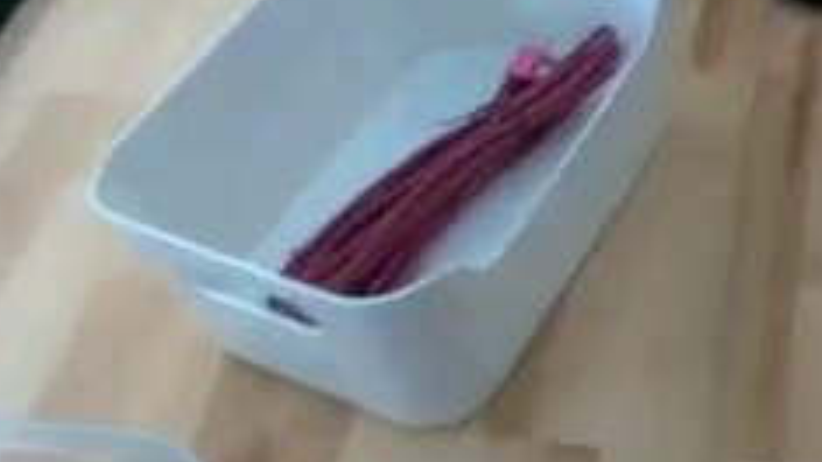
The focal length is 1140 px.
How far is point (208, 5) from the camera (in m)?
0.573
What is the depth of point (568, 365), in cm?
39.9
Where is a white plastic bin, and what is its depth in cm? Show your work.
Pixel: (358, 57)
Endpoints: (254, 5), (595, 230)
Span in pixels = √((595 - 254)² + (230 - 5)²) = 409 px
True span ≈ 15.2 cm
Distance = focal length · true span / span in pixels = 1140 · 15.2 / 409 = 42.4 cm
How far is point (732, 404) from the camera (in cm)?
37.9
